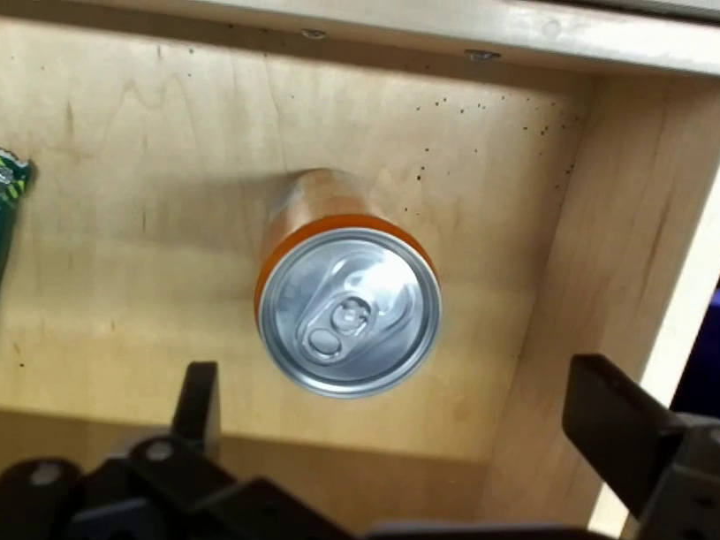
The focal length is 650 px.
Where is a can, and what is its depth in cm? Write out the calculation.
Pixel: (346, 290)
Opposite edges: (272, 358), (401, 229)
Size in pixels = √((401 - 272)² + (358 - 229)²) = 182 px
Physical size ≈ 5.4 cm
Distance from the camera = focal length × physical size / size in pixels = 650 × 5.4 / 182 = 19.3 cm
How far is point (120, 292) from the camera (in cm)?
29.9
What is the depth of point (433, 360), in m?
0.310
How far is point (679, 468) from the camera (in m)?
0.102
